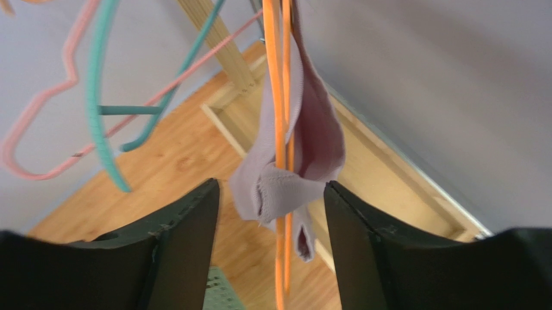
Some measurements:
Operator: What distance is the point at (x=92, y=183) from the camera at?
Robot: Its depth is about 0.739 m.
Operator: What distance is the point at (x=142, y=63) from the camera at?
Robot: Its depth is about 0.612 m.
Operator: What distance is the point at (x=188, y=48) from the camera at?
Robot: Its depth is about 0.659 m.
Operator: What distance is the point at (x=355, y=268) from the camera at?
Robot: Its depth is about 0.090 m.
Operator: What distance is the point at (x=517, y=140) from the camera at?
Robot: Its depth is about 0.327 m.
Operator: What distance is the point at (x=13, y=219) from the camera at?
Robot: Its depth is about 0.693 m.
